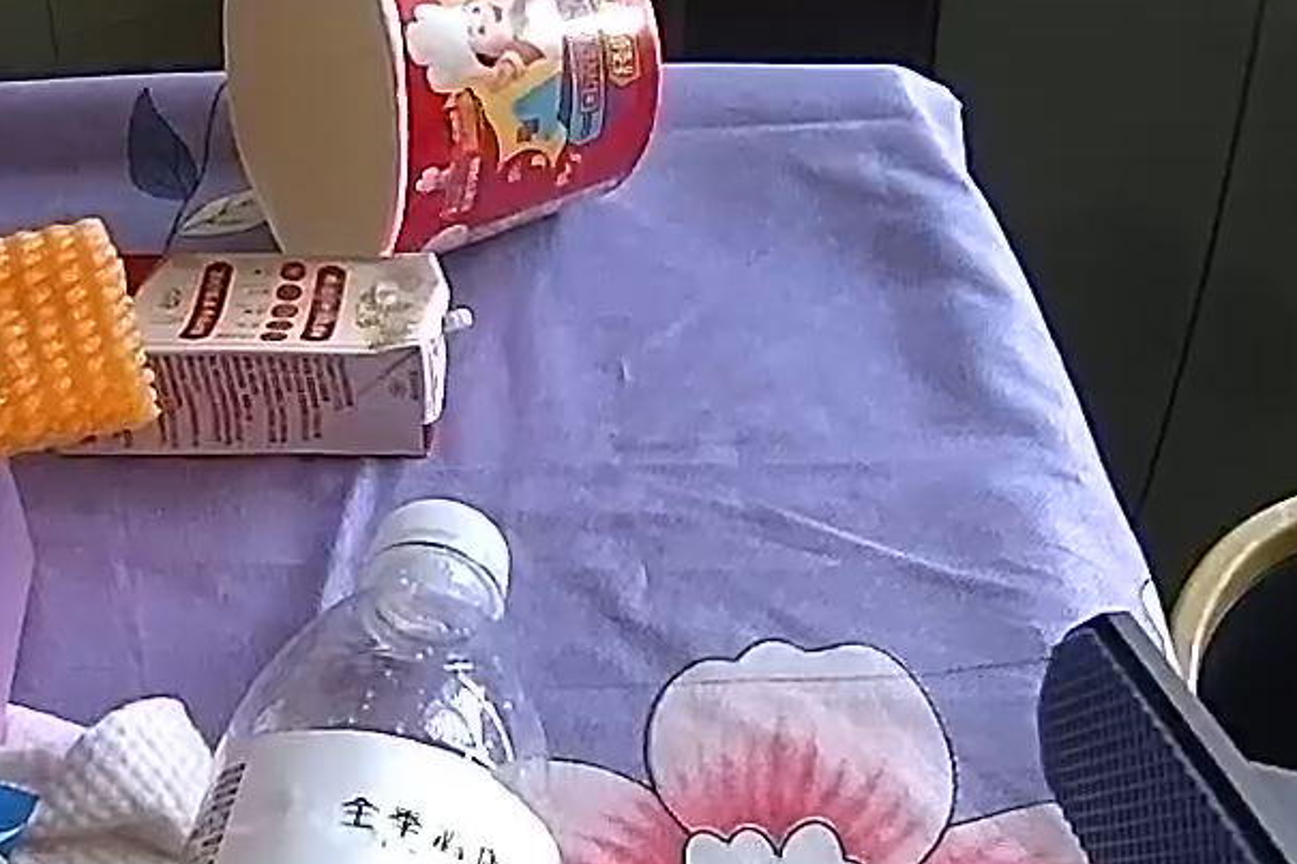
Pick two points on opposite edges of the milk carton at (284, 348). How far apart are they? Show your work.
Real span ≈ 5.1 cm
Edge pixels: (282, 456), (286, 260)
Span in the image = √((286 − 282)² + (456 − 260)²) = 196 px
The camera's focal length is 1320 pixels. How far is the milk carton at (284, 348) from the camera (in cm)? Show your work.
Distance from the camera = focal length × real span ÷ span in the image = 1320 × 5.1 ÷ 196 = 34.3 cm
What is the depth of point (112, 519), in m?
0.317
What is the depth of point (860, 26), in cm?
136.6
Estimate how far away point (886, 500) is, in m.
0.338
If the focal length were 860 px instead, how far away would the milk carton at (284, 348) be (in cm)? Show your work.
Distance from the camera = focal length × real span ÷ span in the image = 860 × 5.1 ÷ 196 = 22.4 cm
